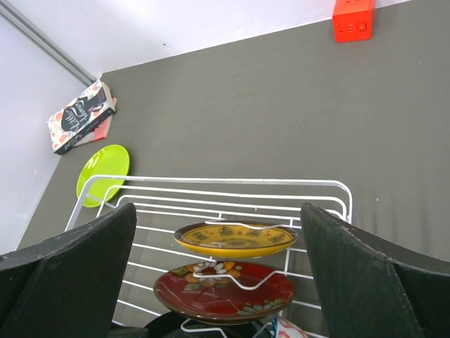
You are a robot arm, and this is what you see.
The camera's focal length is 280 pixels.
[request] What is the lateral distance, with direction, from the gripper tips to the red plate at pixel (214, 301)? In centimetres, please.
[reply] left 0.6 cm
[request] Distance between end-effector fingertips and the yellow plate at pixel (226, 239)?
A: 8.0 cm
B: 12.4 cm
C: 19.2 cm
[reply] C: 19.2 cm
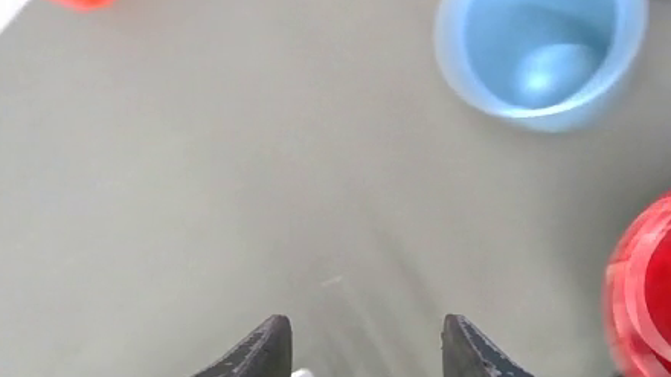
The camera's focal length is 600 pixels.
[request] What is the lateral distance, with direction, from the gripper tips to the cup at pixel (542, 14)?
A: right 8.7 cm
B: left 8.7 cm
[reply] A: right 8.7 cm
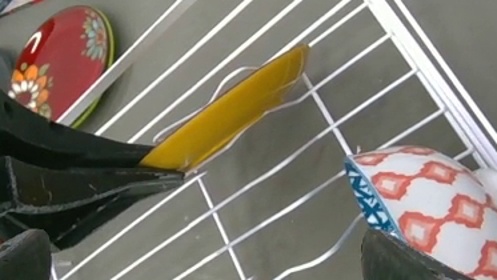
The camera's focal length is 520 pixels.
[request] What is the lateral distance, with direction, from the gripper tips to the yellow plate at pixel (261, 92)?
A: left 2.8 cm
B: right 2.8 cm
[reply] B: right 2.8 cm
